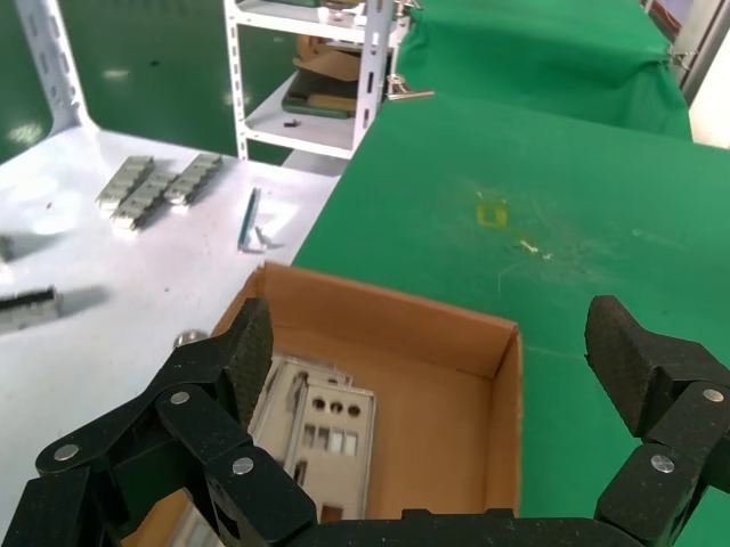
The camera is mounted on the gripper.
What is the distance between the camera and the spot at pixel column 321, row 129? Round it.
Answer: The picture puts the spot at pixel column 321, row 129 at a depth of 158 centimeters.
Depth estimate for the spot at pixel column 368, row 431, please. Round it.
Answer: The spot at pixel column 368, row 431 is at a depth of 30 centimeters.
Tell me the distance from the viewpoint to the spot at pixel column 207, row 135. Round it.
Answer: The spot at pixel column 207, row 135 is at a depth of 207 centimeters.
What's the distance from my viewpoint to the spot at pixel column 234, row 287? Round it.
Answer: The picture puts the spot at pixel column 234, row 287 at a depth of 56 centimeters.
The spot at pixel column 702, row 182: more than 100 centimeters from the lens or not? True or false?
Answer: false
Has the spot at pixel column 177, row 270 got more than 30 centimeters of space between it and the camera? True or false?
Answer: true
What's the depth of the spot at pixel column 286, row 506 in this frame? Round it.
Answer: The distance between the lens and the spot at pixel column 286, row 506 is 8 centimeters.
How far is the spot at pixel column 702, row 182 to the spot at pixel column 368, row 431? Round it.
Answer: distance from the spot at pixel column 702, row 182 to the spot at pixel column 368, row 431 is roughly 54 centimeters
